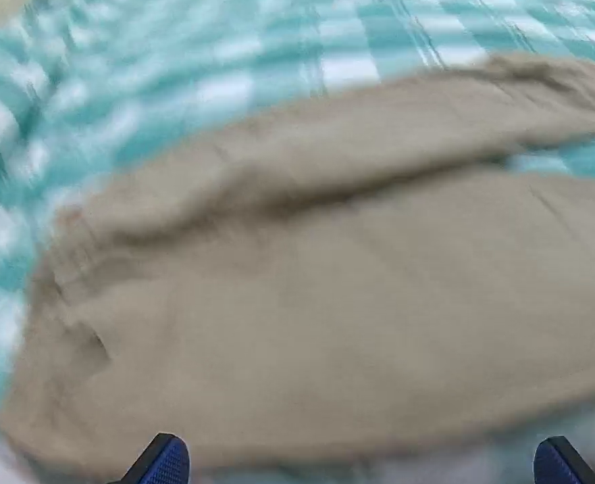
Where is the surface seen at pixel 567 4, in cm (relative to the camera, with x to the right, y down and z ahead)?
(58.4, -59.9, 71.3)

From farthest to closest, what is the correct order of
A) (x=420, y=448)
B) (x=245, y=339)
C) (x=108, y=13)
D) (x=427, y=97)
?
(x=108, y=13), (x=427, y=97), (x=245, y=339), (x=420, y=448)

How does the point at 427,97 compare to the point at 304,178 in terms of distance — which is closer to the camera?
the point at 304,178

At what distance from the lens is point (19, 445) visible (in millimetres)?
229

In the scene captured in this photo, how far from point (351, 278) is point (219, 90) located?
39.8cm

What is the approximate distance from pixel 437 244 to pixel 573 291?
0.356ft

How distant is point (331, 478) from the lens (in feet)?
0.711

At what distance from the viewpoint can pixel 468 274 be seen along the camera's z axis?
27.8cm

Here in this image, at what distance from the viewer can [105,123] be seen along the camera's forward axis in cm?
59.9

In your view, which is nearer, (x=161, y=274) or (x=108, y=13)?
(x=161, y=274)

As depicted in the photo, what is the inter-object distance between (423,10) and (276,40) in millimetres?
288

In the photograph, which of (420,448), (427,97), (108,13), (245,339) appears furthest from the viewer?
(108,13)

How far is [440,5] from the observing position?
0.709 meters

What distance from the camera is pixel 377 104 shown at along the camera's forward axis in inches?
18.77

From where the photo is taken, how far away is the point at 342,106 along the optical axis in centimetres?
49.0

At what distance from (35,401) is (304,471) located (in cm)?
21.0

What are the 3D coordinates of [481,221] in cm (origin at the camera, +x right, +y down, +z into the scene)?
(14.6, -2.0, 31.3)

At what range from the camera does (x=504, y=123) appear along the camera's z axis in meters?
0.401

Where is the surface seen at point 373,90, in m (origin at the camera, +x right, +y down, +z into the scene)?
(0.089, -0.195, 0.505)

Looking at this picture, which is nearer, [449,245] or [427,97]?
[449,245]

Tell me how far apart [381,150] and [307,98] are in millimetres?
181

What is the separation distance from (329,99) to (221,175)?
7.93 inches

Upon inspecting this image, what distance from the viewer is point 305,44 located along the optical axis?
634mm
